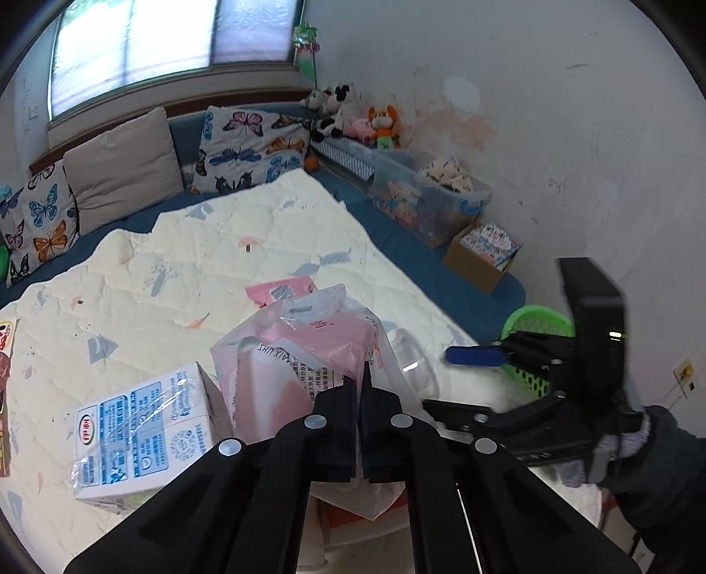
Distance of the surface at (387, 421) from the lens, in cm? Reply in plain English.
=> The distance from the camera to the surface at (387, 421) is 8.2cm.
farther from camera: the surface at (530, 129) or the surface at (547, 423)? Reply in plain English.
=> For the surface at (530, 129) versus the surface at (547, 423), the deeper object is the surface at (530, 129).
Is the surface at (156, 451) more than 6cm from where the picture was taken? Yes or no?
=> Yes.
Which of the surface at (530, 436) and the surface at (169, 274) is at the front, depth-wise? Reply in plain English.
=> When the surface at (530, 436) and the surface at (169, 274) are compared by distance to the camera, the closer is the surface at (530, 436).
